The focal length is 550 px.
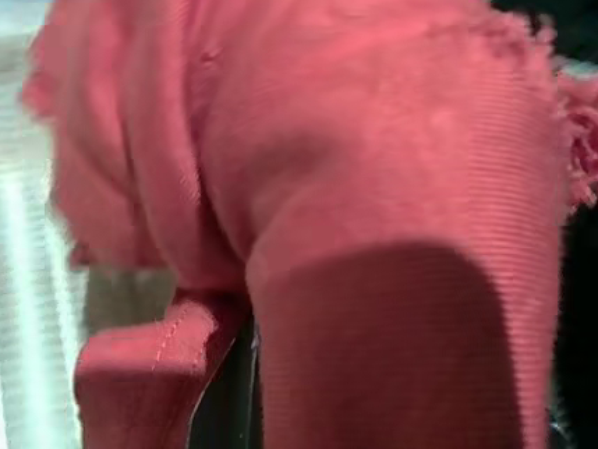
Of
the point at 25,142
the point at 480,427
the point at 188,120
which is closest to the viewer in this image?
the point at 480,427

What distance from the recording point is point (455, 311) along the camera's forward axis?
6.1cm

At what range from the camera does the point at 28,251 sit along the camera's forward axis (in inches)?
8.32

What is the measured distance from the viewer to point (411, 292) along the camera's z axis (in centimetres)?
6.2

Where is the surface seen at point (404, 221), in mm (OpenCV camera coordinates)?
(12, 0, 64)

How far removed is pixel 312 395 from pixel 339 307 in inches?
0.46

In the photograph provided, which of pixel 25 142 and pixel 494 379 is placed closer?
pixel 494 379

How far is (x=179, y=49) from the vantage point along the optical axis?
9.0 centimetres

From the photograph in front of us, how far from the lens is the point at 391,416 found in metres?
0.063

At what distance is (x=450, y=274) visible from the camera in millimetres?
61

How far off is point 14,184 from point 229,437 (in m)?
0.194

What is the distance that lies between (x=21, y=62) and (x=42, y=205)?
2.27 inches

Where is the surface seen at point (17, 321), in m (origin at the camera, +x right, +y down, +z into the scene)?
(-0.102, 0.035, 0.194)

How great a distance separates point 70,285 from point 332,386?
172 mm

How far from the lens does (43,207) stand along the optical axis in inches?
8.87

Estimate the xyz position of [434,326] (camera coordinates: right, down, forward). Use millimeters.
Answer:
(15, 11, 61)

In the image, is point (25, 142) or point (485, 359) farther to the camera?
point (25, 142)

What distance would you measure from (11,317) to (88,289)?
0.095ft

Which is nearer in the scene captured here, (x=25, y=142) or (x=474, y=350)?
(x=474, y=350)

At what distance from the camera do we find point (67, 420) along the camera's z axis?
18.3 cm

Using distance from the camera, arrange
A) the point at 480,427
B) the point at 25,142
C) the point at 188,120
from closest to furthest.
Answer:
the point at 480,427
the point at 188,120
the point at 25,142

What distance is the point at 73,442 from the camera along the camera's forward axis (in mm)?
180
